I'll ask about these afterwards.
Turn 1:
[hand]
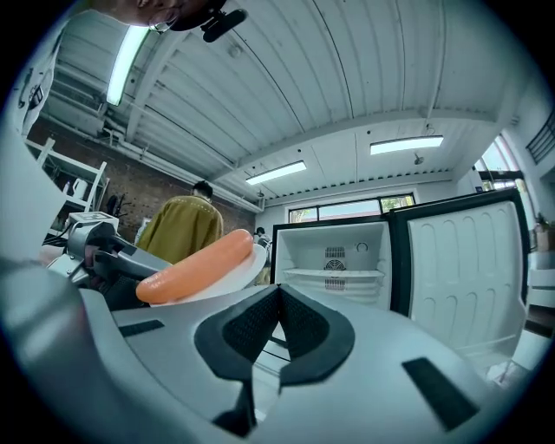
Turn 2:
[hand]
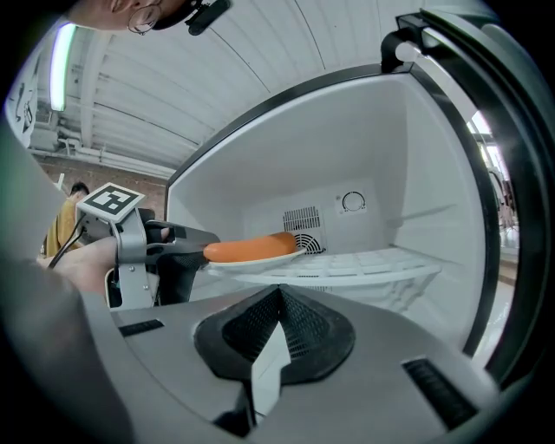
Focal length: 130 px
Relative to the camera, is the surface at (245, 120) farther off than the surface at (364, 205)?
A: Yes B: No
B
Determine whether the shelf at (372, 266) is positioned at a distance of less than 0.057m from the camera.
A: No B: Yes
A
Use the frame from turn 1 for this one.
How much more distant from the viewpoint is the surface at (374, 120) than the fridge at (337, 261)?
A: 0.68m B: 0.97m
A
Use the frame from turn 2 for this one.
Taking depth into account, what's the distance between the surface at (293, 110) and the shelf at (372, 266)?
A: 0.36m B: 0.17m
B
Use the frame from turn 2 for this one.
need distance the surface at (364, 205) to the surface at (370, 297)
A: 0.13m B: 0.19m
B
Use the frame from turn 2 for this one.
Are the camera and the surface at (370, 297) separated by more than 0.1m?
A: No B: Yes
B
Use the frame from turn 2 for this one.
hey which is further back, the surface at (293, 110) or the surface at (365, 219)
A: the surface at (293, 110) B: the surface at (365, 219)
B
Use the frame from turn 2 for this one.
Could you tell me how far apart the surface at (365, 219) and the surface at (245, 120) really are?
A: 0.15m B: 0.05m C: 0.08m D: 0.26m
D
